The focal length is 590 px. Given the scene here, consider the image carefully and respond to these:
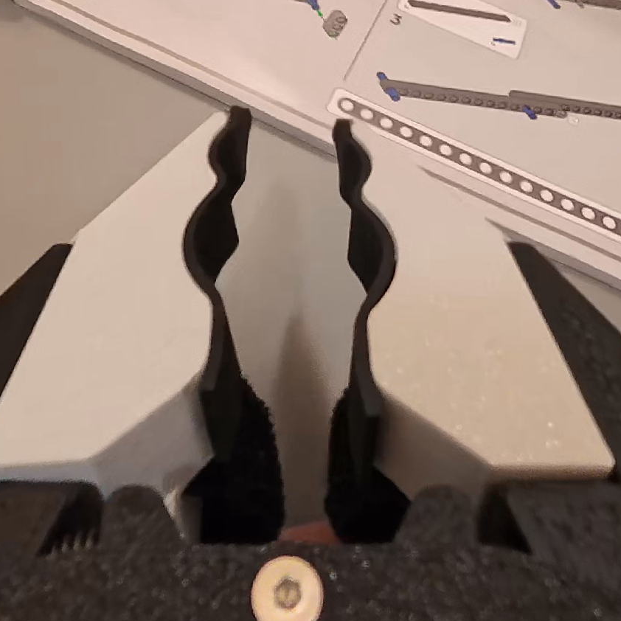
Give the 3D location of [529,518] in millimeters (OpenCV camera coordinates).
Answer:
(21, 19, 65)

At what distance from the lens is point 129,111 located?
0.20m

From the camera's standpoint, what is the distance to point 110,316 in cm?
8.3

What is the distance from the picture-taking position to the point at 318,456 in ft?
0.57

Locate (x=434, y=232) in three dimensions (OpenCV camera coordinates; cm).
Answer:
(2.0, -1.3, 9.7)

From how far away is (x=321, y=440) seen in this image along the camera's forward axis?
17.4cm

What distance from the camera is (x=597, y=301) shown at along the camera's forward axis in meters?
0.21

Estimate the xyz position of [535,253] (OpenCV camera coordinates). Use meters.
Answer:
(0.035, -0.010, 0.094)

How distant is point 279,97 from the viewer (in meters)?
0.21

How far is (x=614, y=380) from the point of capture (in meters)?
0.08

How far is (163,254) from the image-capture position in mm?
92

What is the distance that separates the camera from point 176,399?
0.241 ft
